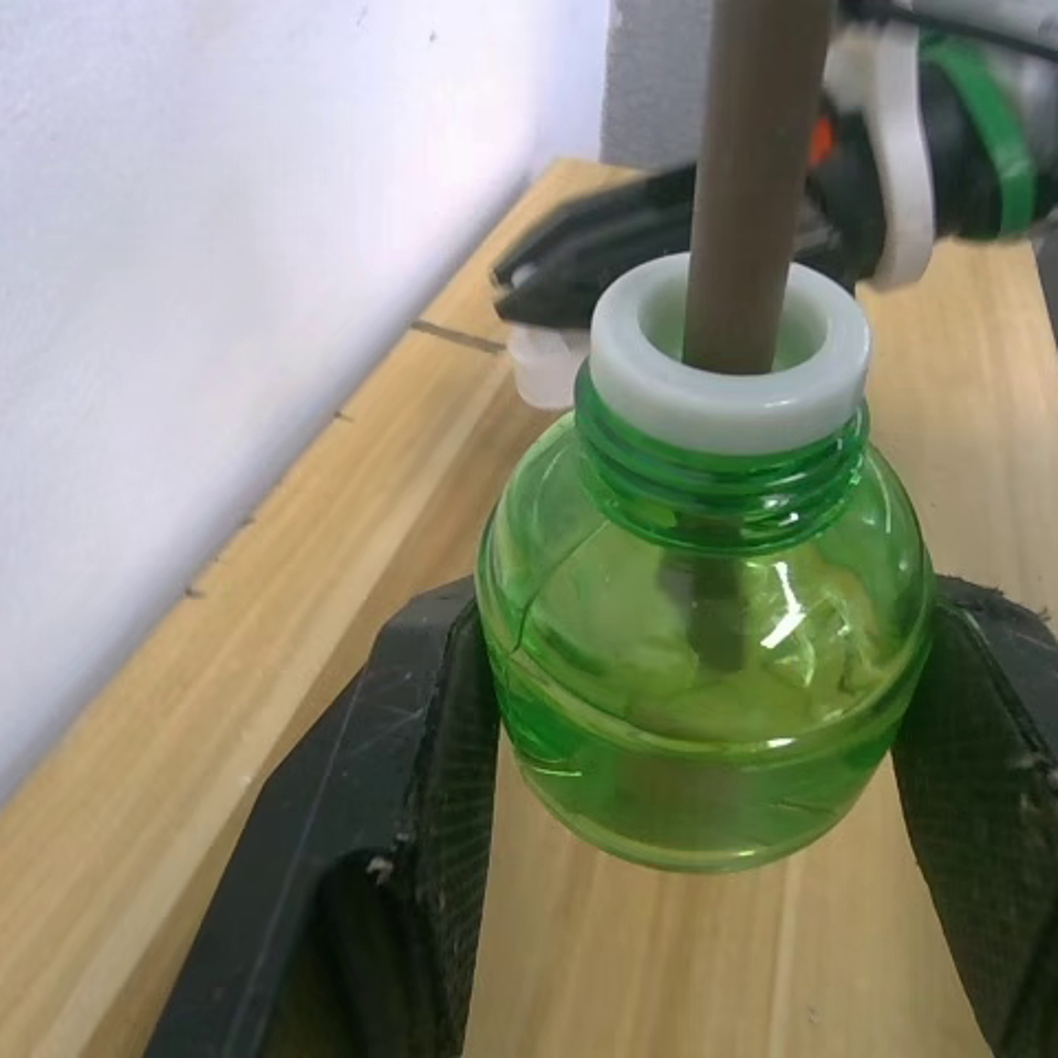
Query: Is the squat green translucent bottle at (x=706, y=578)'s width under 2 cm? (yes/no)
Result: no
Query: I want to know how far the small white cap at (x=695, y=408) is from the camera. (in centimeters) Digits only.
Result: 5.9
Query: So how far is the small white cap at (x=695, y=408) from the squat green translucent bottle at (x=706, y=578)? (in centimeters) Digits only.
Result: 1.5
